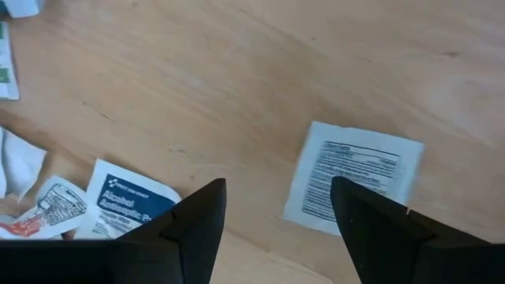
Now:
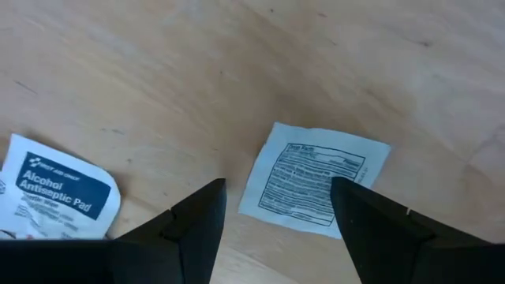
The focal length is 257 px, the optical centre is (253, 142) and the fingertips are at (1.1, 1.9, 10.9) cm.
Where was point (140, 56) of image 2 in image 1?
[202, 85]
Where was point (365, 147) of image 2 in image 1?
[398, 146]
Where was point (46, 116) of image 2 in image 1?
[125, 142]
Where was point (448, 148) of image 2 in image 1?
[487, 146]
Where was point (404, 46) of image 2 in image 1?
[431, 58]
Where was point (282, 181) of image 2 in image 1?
[323, 183]
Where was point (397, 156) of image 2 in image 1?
[431, 153]
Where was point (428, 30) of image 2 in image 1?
[452, 43]
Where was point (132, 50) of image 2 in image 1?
[196, 81]
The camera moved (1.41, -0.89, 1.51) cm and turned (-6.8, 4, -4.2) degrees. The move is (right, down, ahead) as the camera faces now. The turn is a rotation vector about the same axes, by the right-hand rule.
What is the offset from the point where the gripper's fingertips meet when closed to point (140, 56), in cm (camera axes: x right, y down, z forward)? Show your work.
Match in image 1: (202, 85)
Lens distortion: small
Without the rotation = (202, 85) rotated by (6.8, -4, 4.2) degrees = (187, 46)
Parallax in x = 187 - 140 = 47 px
Pixels from centre = 187 - 253 = -66 px
Depth = (focal length * move right - pixels from centre * move ahead) / parallax = (257 * 1.41 - (-66) * 1.51) / 47 = (362.37 - (-99.66)) / 47 = 462.03 / 47 = 9.8 cm
Right of the camera = (x - centre x) * depth / focal length = (140 - 253) * 9.8 / 257 = -4.3 cm
Down from the camera = (y - centre y) * depth / focal length = (56 - 142) * 9.8 / 257 = -3.3 cm
Offset = (right, down, depth) - fingertips = (-4.3, -3.3, 9.8) - (1.1, 1.9, 10.9) = (-5.4, -5.2, -1.1) cm
Is that point where the fingertips would close? no
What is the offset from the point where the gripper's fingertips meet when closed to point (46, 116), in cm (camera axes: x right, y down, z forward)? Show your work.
Match in image 1: (125, 142)
Lens distortion: small
Without the rotation = (125, 142) rotated by (6.8, -4, 4.2) degrees = (102, 100)
Parallax in x = 102 - 46 = 56 px
Pixels from centre = 102 - 253 = -151 px
Depth = (focal length * move right - pixels from centre * move ahead) / parallax = (257 * 1.41 - (-151) * 1.51) / 56 = (362.37 - (-228.01)) / 56 = 590.38 / 56 = 10.5 cm
Right of the camera = (x - centre x) * depth / focal length = (46 - 253) * 10.5 / 257 = -8.5 cm
Down from the camera = (y - centre y) * depth / focal length = (116 - 142) * 10.5 / 257 = -1.1 cm
Offset = (right, down, depth) - fingertips = (-8.5, -1.1, 10.5) - (1.1, 1.9, 10.9) = (-9.6, -3.0, -0.4) cm
Is that point where the fingertips would close? no
